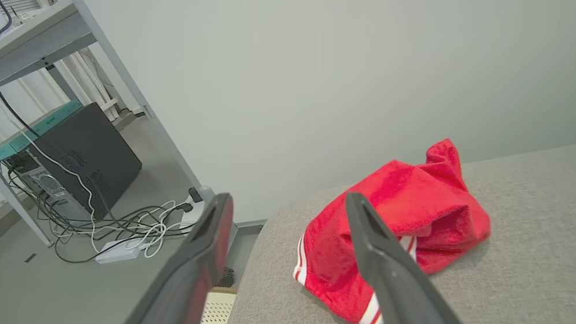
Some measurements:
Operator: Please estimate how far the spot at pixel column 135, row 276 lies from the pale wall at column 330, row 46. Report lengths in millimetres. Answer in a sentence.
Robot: A string stretched from the spot at pixel column 135, row 276 to the pale wall at column 330, row 46 would measure 948 mm.
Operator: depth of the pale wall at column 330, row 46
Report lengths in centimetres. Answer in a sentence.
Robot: The pale wall at column 330, row 46 appears at a camera distance of 54.6 cm.
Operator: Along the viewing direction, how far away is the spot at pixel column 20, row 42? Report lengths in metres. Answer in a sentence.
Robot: The z-distance from the camera to the spot at pixel column 20, row 42 is 0.625 m.
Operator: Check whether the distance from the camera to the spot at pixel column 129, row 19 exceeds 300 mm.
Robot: Yes.
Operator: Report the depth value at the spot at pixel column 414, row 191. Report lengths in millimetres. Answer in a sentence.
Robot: The spot at pixel column 414, row 191 sits 239 mm from the camera.
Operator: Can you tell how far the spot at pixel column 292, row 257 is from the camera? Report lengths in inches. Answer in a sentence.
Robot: The depth of the spot at pixel column 292, row 257 is 13.6 in.
